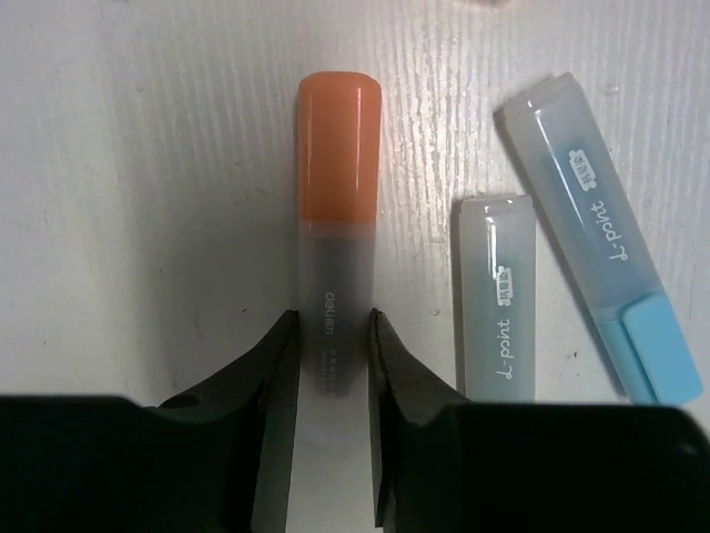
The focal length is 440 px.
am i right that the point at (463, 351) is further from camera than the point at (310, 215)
Yes.
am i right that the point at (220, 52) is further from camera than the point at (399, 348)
Yes.
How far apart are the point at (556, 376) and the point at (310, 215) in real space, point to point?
10.6 centimetres.
